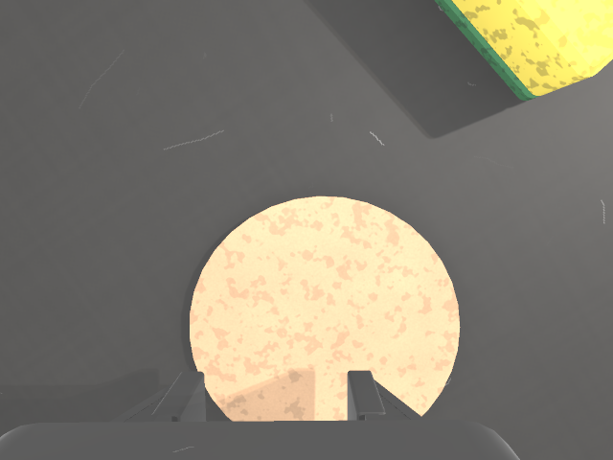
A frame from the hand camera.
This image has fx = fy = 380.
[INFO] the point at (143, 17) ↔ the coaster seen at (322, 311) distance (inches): 4
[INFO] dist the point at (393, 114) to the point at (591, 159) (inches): 3
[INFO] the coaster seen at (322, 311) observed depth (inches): 5
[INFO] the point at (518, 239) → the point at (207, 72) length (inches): 5
